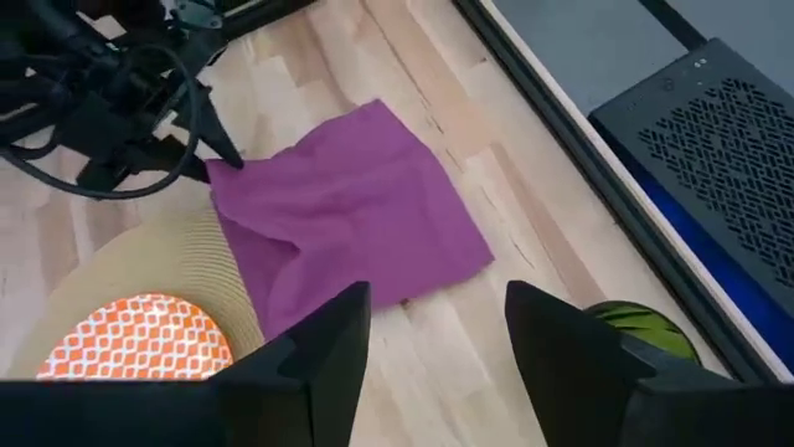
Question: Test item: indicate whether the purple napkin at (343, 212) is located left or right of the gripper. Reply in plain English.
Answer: Relative to my fingers, the purple napkin is on my left.

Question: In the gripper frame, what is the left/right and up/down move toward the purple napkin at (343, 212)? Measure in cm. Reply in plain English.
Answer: The in-plane displacement from the gripper axis to the purple napkin at (343, 212) amounts to 7.1 centimeters left and 8.4 centimeters down.

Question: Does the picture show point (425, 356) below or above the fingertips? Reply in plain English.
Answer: Point (425, 356) appears below the fingertips in the picture.

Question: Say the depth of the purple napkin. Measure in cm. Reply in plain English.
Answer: The camera is separated from the purple napkin by 43.7 centimeters.

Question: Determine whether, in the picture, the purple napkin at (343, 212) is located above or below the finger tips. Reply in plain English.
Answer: The purple napkin at (343, 212) appears above the finger tips in the picture.

